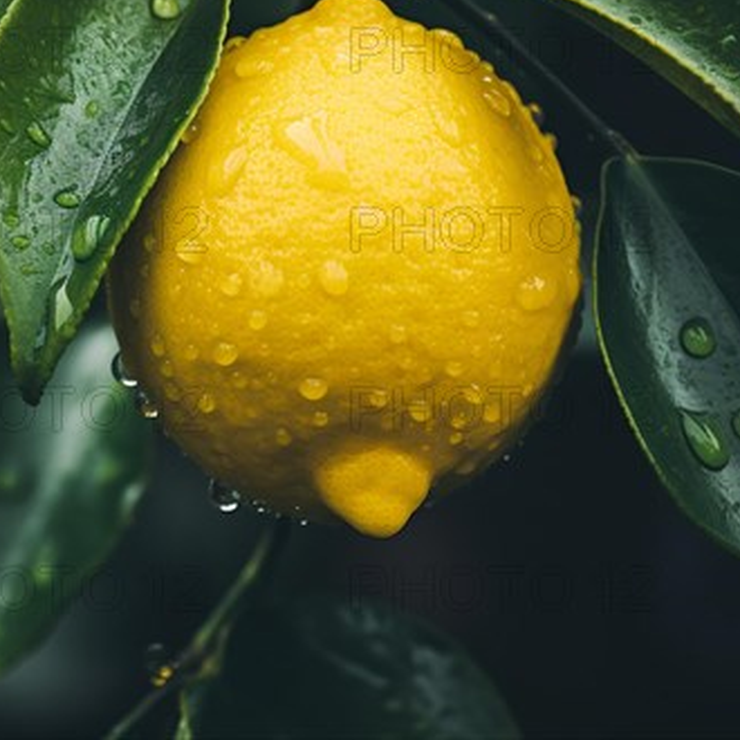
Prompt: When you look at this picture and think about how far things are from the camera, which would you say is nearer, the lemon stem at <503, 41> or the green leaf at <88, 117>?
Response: green leaf

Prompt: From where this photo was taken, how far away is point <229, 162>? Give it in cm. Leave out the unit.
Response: 30.0

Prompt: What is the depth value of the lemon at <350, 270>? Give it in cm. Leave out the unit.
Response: 29.3

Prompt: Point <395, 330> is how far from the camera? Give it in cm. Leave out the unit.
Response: 29.4

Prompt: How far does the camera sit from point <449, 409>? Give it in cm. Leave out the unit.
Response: 30.3

